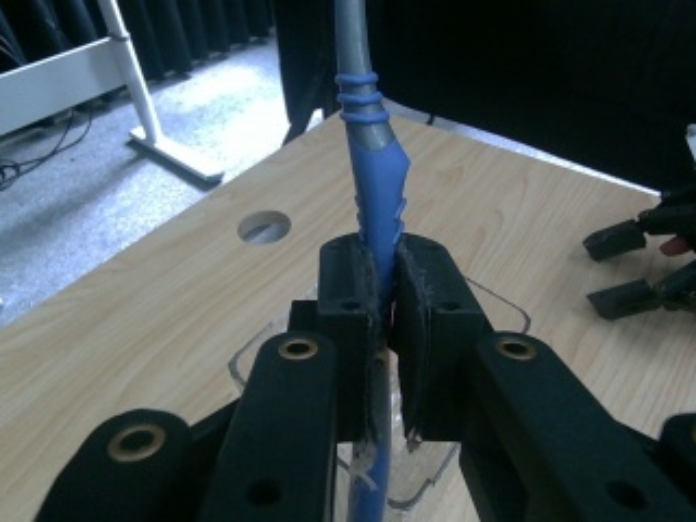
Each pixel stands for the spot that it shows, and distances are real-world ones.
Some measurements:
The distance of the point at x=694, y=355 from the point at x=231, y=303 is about thirty-three centimetres.
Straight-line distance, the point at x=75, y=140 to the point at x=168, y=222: one hundred sixty-eight centimetres.
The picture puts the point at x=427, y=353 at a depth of eight centimetres.
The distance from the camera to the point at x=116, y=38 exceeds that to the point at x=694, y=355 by one hundred eleven centimetres.
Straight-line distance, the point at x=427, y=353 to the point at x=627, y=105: one hundred thirteen centimetres.
